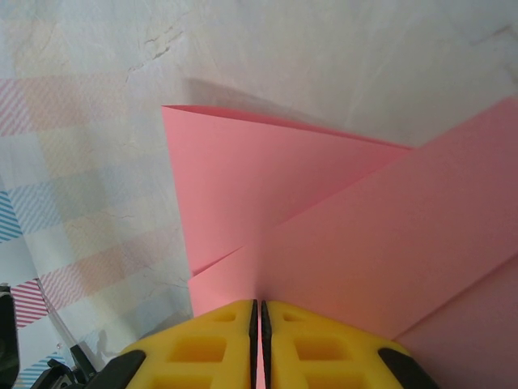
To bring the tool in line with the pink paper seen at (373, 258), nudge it right.
